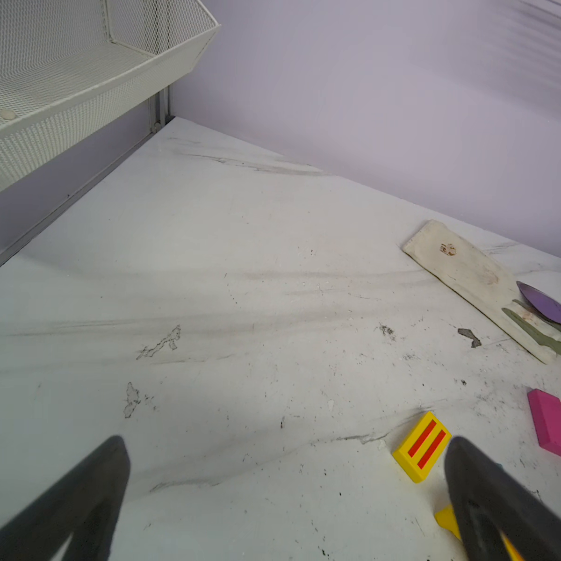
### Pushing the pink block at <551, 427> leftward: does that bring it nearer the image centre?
Yes

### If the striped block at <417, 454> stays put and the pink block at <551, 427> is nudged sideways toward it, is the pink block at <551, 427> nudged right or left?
Left

